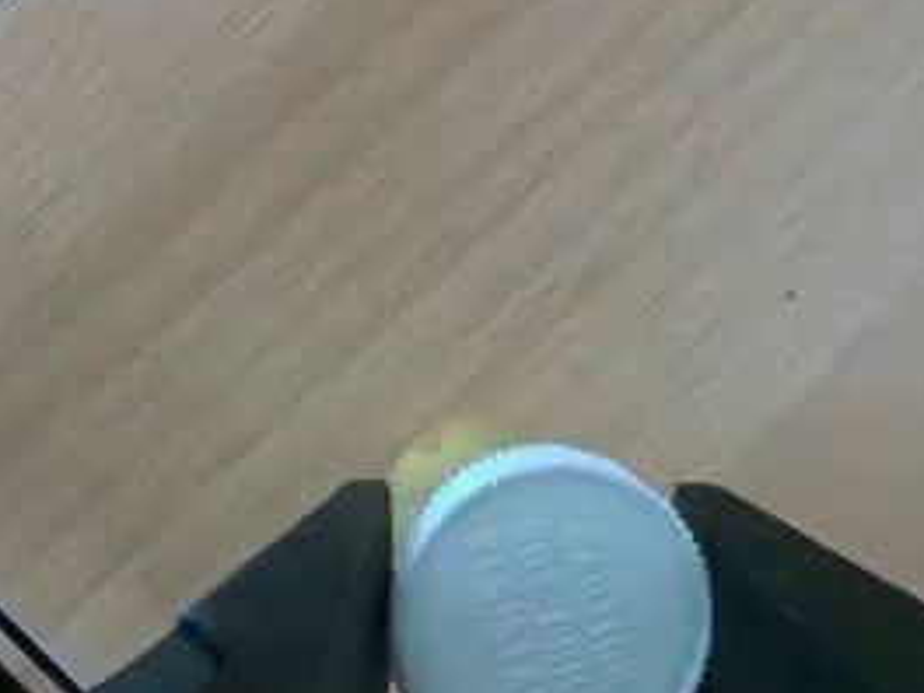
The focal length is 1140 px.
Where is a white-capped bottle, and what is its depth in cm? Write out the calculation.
Pixel: (544, 617)
Edges: (392, 606), (710, 600)
Size in pixels = √((710 - 392)² + (606 - 600)²) = 318 px
Physical size ≈ 2.5 cm
Depth = focal length × physical size / size in pixels = 1140 × 2.5 / 318 = 9.0 cm
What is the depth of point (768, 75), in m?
0.16
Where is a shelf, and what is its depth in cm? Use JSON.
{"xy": [792, 159], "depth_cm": 15.7}
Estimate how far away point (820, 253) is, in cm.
15.7
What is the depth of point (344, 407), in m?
0.15
